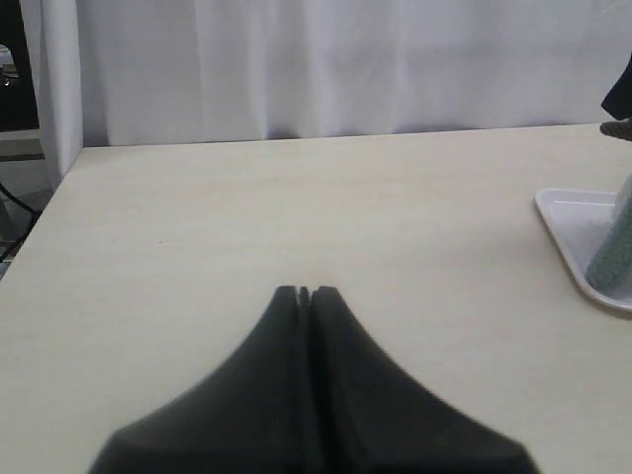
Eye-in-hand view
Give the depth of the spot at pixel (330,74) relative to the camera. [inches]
26 inches
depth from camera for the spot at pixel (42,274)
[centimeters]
44 centimeters
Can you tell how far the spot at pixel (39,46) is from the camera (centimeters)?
58 centimeters
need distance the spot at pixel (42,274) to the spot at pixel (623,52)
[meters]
0.74 meters
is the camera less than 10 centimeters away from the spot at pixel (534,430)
no
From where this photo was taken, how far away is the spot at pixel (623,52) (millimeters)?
653 millimeters
